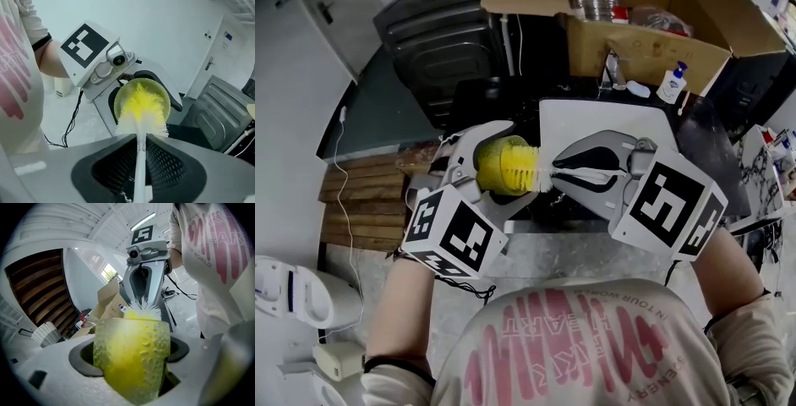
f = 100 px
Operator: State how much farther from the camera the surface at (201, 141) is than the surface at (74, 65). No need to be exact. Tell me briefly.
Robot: Estimated 34 centimeters.
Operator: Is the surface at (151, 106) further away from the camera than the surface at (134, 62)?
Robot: Nope
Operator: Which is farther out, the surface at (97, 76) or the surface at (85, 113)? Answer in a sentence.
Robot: The surface at (85, 113) is deeper.
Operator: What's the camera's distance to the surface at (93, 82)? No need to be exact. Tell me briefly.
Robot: Estimated at 16 centimeters.
